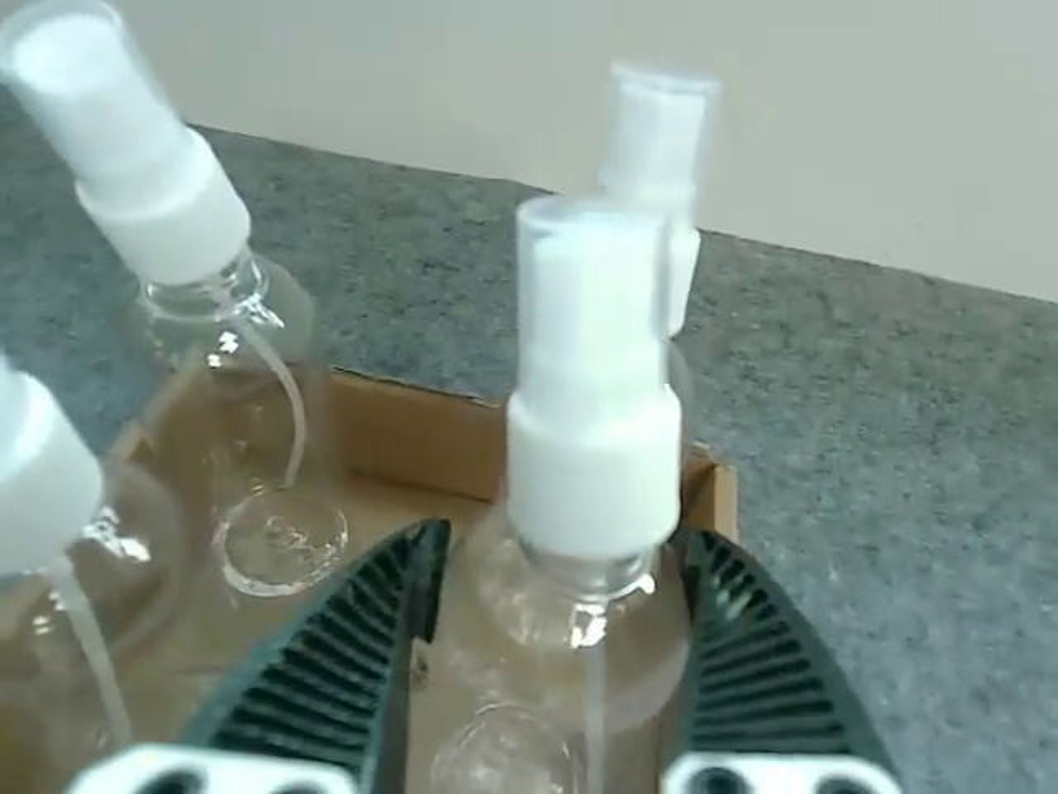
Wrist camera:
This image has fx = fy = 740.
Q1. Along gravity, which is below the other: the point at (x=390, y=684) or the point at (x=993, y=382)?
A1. The point at (x=993, y=382) is lower.

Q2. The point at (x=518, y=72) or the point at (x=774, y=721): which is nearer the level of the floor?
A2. The point at (x=518, y=72) is lower.

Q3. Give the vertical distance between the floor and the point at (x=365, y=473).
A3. Its height is 0.000 metres.

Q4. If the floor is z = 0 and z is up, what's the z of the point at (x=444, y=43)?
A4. Its height is 0.060 metres.

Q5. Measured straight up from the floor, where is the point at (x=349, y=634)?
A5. Its height is 0.109 metres.

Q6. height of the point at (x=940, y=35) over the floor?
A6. Its height is 0.098 metres.

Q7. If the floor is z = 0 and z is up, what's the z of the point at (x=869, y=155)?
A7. It's 0.050 metres up.

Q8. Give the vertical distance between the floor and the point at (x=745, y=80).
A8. Its height is 0.069 metres.

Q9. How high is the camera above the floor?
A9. The camera is at 0.195 metres.

